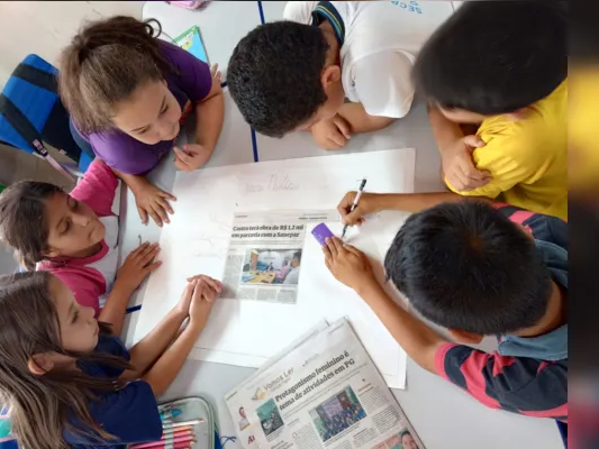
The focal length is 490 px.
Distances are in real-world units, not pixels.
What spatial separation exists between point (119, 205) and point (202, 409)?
46 cm

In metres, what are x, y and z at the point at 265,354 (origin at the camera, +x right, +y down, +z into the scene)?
(-0.05, 0.20, 0.74)

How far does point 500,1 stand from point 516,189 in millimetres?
349

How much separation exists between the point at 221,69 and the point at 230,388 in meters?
0.63

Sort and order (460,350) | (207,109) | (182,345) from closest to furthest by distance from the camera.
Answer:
(460,350)
(182,345)
(207,109)

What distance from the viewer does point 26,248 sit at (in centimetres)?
85

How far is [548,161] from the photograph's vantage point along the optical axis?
0.67m

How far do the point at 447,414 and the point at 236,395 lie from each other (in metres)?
0.30

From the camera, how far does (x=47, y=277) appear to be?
28.1 inches

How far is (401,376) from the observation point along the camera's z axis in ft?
2.19

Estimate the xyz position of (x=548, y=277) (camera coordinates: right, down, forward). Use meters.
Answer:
(0.26, 0.06, 0.53)

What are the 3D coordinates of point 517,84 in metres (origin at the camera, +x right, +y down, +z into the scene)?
(0.23, -0.15, 0.53)

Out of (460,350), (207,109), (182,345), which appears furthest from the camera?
(207,109)

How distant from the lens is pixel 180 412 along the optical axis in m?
0.75

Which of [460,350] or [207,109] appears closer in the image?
[460,350]

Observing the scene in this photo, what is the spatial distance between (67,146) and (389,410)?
0.85m

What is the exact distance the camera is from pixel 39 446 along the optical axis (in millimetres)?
695

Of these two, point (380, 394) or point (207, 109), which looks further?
point (207, 109)

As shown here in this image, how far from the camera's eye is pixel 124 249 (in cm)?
94

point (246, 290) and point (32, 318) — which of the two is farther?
point (246, 290)

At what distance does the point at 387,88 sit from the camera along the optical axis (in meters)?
0.79

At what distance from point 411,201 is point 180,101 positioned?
465 mm

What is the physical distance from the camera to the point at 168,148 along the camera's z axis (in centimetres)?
98
